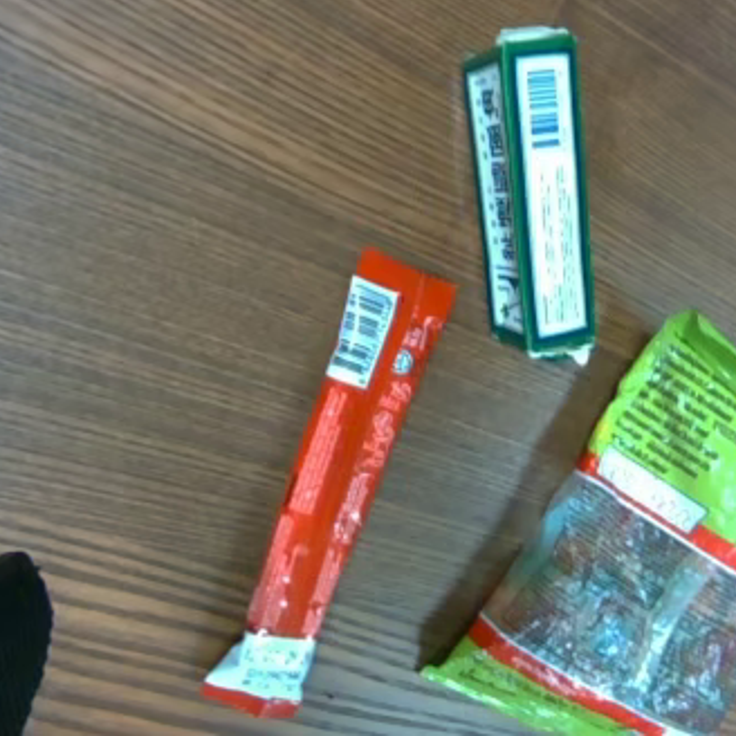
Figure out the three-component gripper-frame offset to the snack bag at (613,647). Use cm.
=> right by 7.5, down by 15.2 and forward by 12.1
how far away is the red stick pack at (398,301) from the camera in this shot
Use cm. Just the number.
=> 23.8
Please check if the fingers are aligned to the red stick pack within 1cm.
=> No
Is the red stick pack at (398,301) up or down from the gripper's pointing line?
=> down
